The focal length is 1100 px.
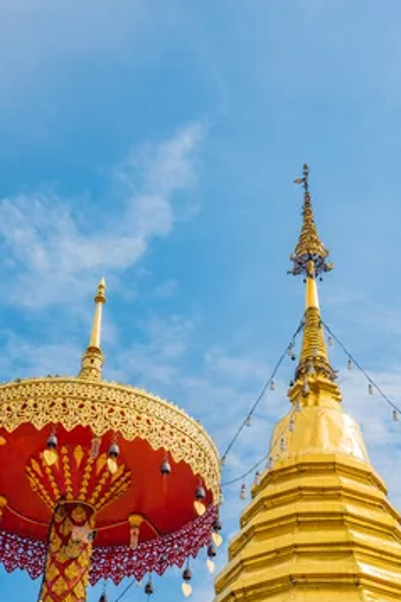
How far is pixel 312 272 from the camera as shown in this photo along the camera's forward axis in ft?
66.4

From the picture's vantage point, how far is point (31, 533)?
370 inches

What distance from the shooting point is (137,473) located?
27.9ft

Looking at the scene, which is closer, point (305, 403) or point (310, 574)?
point (310, 574)

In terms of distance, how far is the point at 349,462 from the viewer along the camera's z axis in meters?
16.2

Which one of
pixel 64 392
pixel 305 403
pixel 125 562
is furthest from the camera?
pixel 305 403

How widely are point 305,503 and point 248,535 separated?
937mm

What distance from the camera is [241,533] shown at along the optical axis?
15.7 metres

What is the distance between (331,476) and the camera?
15918mm

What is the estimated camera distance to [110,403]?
803 cm

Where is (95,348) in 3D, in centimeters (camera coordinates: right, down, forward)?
(-89, 40, 928)

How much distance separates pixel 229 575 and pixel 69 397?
7.78 metres

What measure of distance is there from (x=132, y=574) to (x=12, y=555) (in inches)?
41.4

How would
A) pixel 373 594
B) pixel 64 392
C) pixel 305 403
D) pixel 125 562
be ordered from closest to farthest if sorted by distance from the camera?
pixel 64 392 → pixel 125 562 → pixel 373 594 → pixel 305 403

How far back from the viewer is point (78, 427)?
8.05 meters

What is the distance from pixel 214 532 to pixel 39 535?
63.1 inches

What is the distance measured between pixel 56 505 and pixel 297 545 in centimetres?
676

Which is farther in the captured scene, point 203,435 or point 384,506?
point 384,506

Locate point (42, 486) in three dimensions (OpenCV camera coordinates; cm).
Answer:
(-122, 143, 844)

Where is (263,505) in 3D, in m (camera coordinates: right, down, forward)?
(0.92, 2.98, 15.86)

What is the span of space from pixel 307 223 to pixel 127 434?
1361 cm

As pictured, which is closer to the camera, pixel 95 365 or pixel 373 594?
pixel 95 365

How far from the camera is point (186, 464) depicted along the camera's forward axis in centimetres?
833
